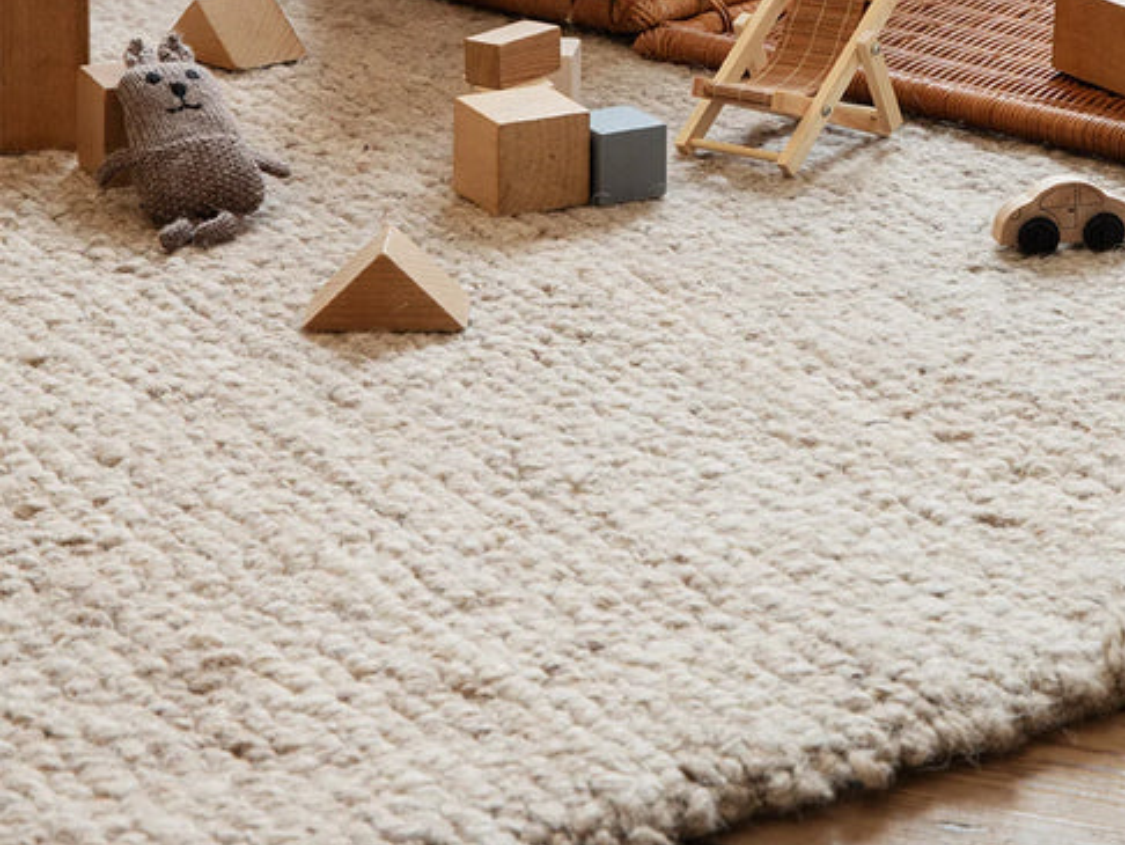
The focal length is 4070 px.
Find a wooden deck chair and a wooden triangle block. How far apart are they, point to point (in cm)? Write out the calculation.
Wooden deck chair: pixel (799, 68), depth: about 218.4 cm
Wooden triangle block: pixel (390, 290), depth: about 190.3 cm
Offset in the image plane: about 21.0 cm
Depth offset = 218.4 - 190.3 = 28.1 cm
Straight-line distance = sqrt(offset in the image plane^2 + depth offset^2) = sqrt(21.0^2 + 28.1^2) = 35.1 cm
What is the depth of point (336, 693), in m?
1.628
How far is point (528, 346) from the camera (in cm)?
189.4
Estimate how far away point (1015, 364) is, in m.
1.874
